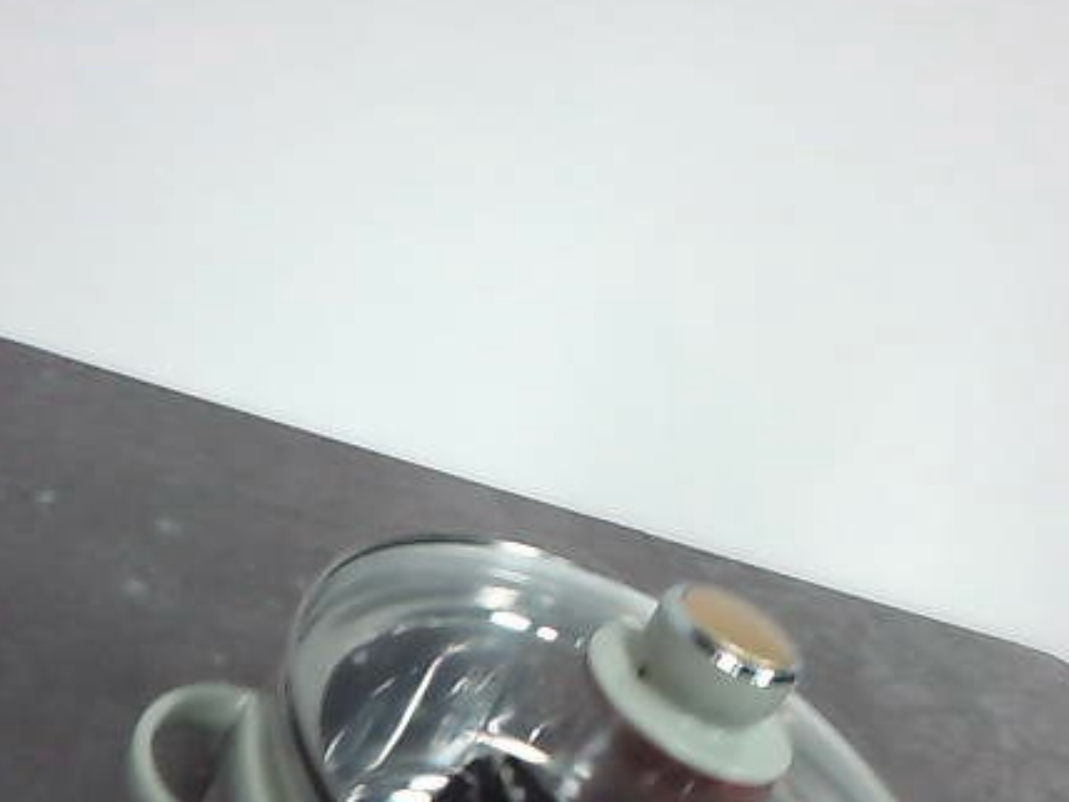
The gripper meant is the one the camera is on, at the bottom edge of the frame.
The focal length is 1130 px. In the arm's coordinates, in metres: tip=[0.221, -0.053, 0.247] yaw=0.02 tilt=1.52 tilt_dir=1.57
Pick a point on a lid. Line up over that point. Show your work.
Lid: pixel (443, 653)
Where the gripper would land: below the image
Gap right in the image ≈ 0.030 m
Gap up in the image ≈ 0.258 m
Image right, in the arm's axes = (cos(yaw), sin(yaw)) = (cos(0.02), sin(0.02)) = (1.000, 0.020)
Image up, in the arm's axes = (-sin(yaw), cos(yaw)) = (-0.020, 1.000)
Move = gap right · image right + gap up · image up = 0.030 · (1.000, 0.020) + 0.258 · (-0.020, 1.000) = (0.025, 0.259) m
Target = tip + move = (0.221, -0.053) + (0.025, 0.259) = (0.246, 0.206) m
Length of the move = √(0.025² + 0.259²) = 0.260 m
Lined up already (within 0.02 m)? 0.260 ≥ 0.02, so no
